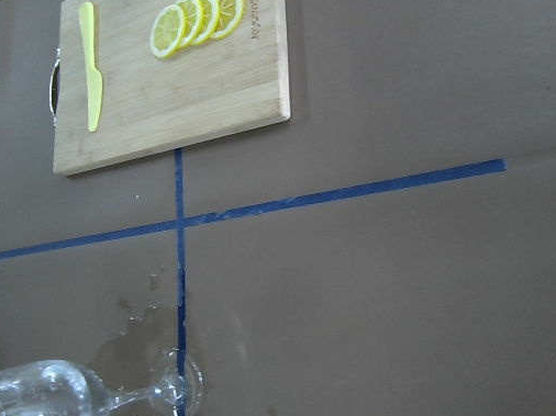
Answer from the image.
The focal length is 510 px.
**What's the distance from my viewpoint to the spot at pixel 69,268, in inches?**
About 24.5 in from the camera.

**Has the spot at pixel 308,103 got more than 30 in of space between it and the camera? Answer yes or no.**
No

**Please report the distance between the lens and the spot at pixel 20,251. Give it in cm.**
The spot at pixel 20,251 sits about 67.8 cm away.

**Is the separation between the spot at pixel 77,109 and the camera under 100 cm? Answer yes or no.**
Yes

